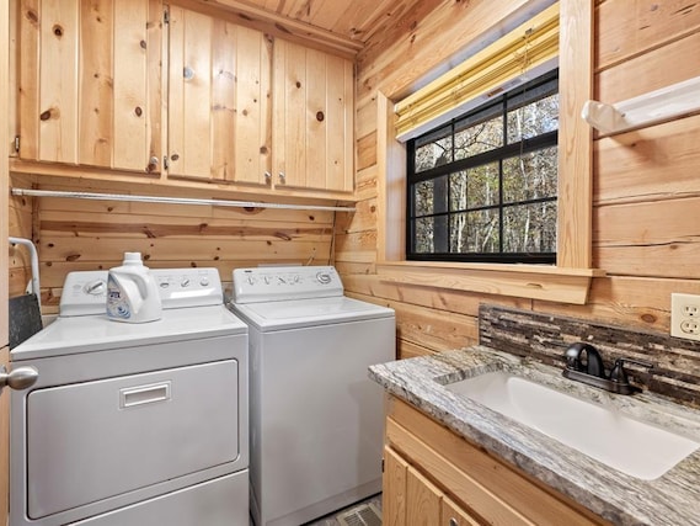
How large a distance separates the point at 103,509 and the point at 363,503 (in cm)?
113

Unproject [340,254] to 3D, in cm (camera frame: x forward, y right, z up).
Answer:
(245, -8, 6)

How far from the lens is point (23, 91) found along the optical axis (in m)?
1.36

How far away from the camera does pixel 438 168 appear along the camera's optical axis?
185 centimetres

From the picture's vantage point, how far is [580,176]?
1088 millimetres

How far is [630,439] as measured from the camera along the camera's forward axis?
0.85 m

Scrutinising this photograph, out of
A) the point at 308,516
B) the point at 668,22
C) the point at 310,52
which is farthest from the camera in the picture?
the point at 310,52

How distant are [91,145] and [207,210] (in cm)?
68

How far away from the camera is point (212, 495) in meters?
1.36

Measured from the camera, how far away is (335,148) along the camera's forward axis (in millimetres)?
2130

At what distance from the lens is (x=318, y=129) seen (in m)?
2.07

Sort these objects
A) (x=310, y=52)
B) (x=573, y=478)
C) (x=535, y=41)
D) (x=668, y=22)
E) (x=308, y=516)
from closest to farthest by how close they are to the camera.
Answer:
(x=573, y=478), (x=668, y=22), (x=535, y=41), (x=308, y=516), (x=310, y=52)

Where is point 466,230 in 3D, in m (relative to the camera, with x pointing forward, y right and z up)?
(1.72, 0.58, 0.16)

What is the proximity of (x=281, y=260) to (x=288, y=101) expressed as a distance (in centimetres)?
99

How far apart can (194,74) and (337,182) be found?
3.12 feet

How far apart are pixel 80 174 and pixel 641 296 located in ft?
7.01

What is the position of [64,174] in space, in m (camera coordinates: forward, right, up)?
(1.44, -1.26, 0.39)

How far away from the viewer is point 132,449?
3.92 ft

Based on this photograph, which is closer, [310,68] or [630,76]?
[630,76]

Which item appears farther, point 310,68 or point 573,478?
point 310,68

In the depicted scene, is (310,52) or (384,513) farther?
(310,52)

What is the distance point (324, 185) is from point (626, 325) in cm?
159

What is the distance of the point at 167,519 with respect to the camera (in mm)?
1273
